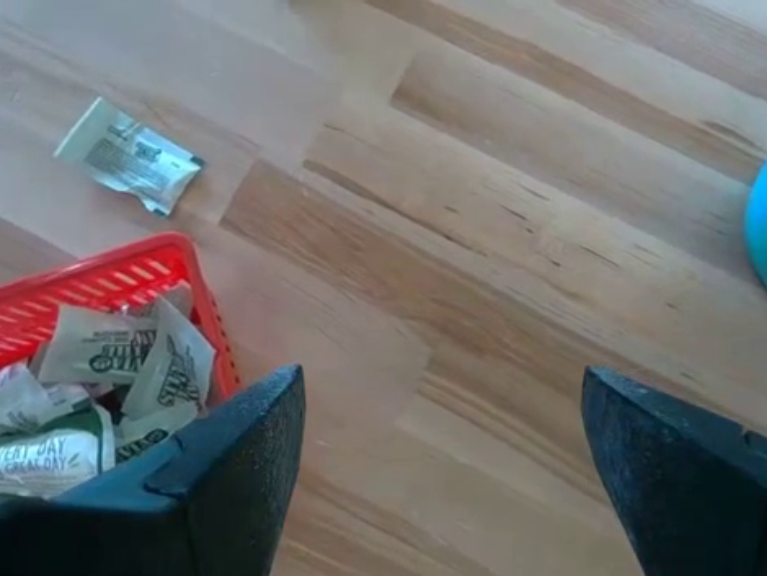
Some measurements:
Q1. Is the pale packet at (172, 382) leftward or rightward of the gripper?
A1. left

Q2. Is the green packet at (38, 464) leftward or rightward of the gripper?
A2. left

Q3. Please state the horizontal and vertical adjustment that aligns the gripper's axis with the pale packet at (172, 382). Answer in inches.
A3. left 4.1 in, down 2.1 in

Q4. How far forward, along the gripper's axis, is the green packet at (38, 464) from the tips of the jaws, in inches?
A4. 2.5 in

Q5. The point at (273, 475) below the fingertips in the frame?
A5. yes

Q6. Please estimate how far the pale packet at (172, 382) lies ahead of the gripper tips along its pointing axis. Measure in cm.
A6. 9.2 cm

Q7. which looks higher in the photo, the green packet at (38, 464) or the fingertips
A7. the fingertips

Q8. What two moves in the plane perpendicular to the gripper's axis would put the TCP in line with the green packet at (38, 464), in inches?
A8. left 5.7 in, down 2.8 in

